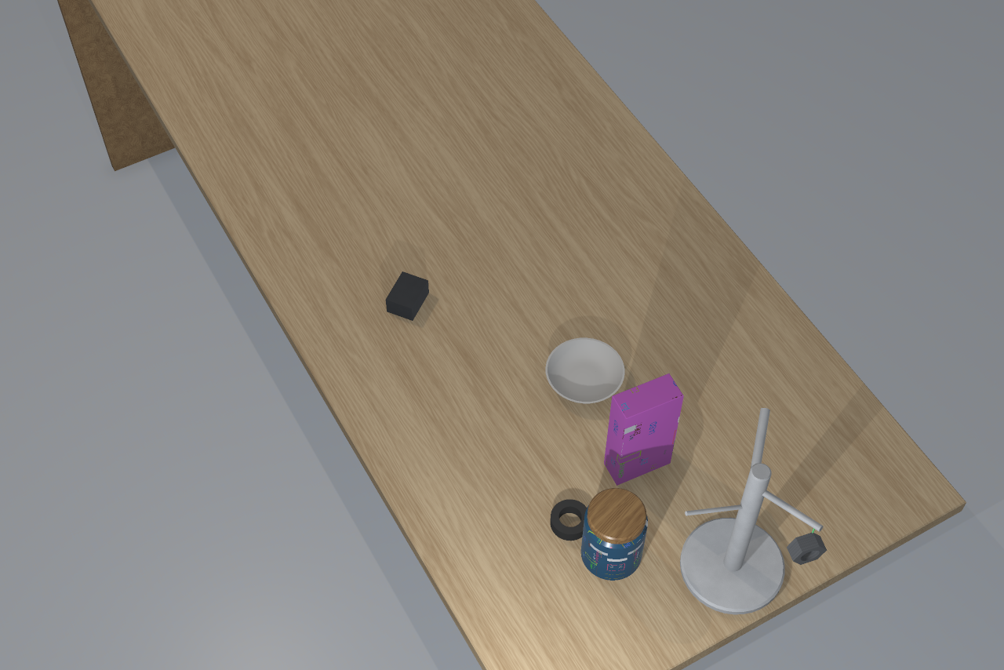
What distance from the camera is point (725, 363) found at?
83.93 inches

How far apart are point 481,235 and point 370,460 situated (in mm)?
449

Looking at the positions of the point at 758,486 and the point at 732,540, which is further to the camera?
the point at 732,540

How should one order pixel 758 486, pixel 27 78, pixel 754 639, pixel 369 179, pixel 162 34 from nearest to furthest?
pixel 758 486 < pixel 369 179 < pixel 162 34 < pixel 754 639 < pixel 27 78

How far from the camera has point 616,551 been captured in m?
1.847

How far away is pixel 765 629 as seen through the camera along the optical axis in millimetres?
2742

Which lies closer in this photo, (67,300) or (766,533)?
(766,533)

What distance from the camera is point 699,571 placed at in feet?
6.287

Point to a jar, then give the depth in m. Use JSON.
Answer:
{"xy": [614, 533], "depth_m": 1.830}

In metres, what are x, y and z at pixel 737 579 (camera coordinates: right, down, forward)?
(0.320, 0.332, 1.910)

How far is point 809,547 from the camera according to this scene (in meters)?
1.711

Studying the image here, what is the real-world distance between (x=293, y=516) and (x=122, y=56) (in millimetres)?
976

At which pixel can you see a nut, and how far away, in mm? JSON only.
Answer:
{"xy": [806, 548], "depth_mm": 1710}

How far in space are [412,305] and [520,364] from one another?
189mm

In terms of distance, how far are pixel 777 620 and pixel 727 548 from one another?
0.935m

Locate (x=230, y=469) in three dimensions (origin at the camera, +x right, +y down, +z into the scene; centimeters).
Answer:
(-57.0, 28.2, 294.6)

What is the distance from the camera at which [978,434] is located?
3.002m

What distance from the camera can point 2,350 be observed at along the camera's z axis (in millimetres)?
3119

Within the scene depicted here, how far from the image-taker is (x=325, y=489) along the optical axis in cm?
291.9
